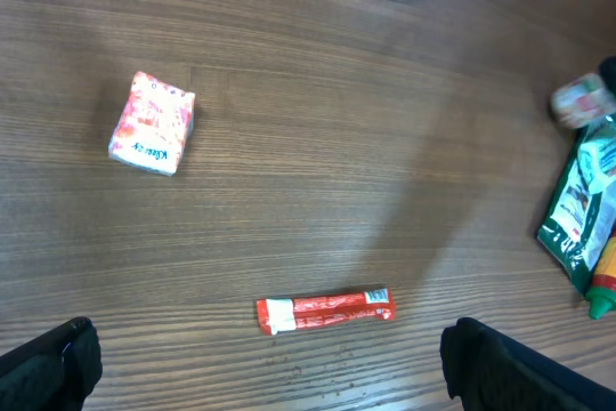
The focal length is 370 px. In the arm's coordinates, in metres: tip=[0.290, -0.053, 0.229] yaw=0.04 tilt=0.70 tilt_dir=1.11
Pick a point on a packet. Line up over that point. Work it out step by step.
Packet: pixel (317, 312)
Spot straight below the gripper: (168, 282)
Offset right in the image ≈ 0.142 m
Offset up in the image ≈ -0.030 m
Image right, in the arm's axes = (cos(yaw), sin(yaw)) = (cos(0.04), sin(0.04)) = (0.999, 0.040)
Image up, in the arm's axes = (-sin(yaw), cos(yaw)) = (-0.040, 0.999)
Move = offset right · image right + offset up · image up = 0.142 · (0.999, 0.040) + (-0.030) · (-0.040, 0.999) = (0.143, -0.024) m
Target = tip + move = (0.290, -0.053) + (0.143, -0.024) = (0.433, -0.077) m
Length of the move = √(0.143² + (-0.024)²) = 0.145 m
Lined up to begin with (within 0.02 m)? 0.145 ≥ 0.02, so no
